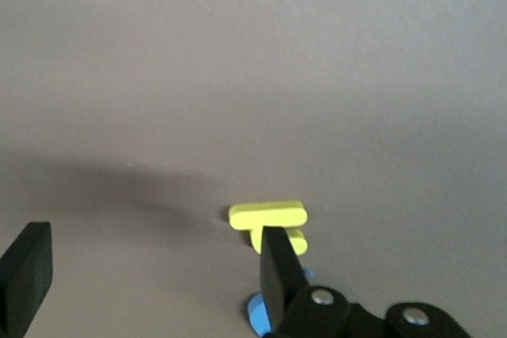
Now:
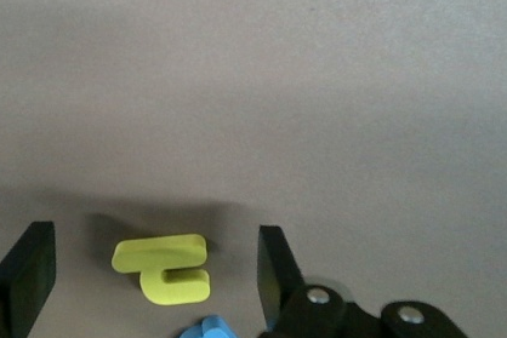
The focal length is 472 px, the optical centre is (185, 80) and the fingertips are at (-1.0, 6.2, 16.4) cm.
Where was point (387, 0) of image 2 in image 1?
[462, 13]
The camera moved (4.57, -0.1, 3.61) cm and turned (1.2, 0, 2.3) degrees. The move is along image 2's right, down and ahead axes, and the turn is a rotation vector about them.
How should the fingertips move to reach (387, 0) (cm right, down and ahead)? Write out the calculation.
Same point in image 1: (462, 13)
Lens distortion: small
With the camera's turn undone = (462, 13) rotated by (-1.2, 0, -2.3) degrees = (458, 12)
Parallax in x = 458 - 387 = 71 px
Pixels from centre = 458 - 185 = 273 px
Depth = (focal length * move right - pixels from centre * move ahead) / parallax = (472 * 4.57 - 273 * 3.61) / 71 = (2157.04 - 985.53) / 71 = 1171.51 / 71 = 16.5 cm
Right of the camera = (x - centre x) * depth / focal length = (387 - 185) * 16.5 / 472 = 7.1 cm
Down from the camera = (y - centre y) * depth / focal length = (0 - 80) * 16.5 / 472 = -2.8 cm
Offset = (right, down, depth) - fingertips = (7.1, -2.8, 16.5) - (-1.0, 6.2, 16.4) = (8.1, -9.0, 0.1) cm
If I closed now, would that point be between the fingertips? no
